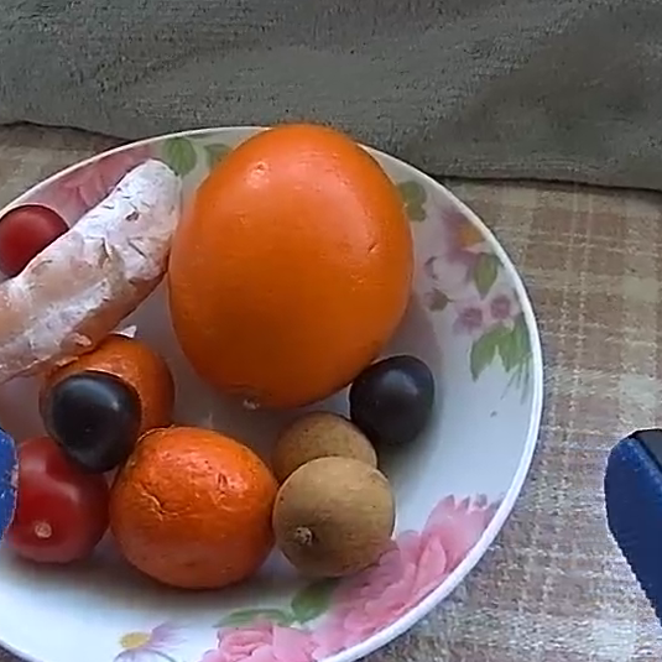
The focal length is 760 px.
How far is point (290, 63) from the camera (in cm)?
28.0
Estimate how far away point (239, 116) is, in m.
0.28
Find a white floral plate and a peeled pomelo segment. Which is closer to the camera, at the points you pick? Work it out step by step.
White floral plate: pixel (474, 502), depth ≈ 16.3 cm
Peeled pomelo segment: pixel (46, 306), depth ≈ 18.4 cm
Depths: 16.3 < 18.4
Closer to the camera: white floral plate
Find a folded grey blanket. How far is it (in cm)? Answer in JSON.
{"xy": [364, 34], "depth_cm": 27.2}
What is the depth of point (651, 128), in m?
0.25
